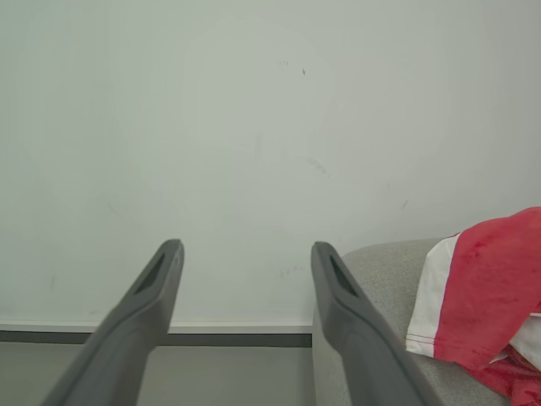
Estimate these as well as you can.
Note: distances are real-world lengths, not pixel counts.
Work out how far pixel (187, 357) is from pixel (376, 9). 79.9 centimeters
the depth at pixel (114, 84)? 58.4 centimeters
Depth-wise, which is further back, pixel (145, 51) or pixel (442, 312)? pixel (145, 51)
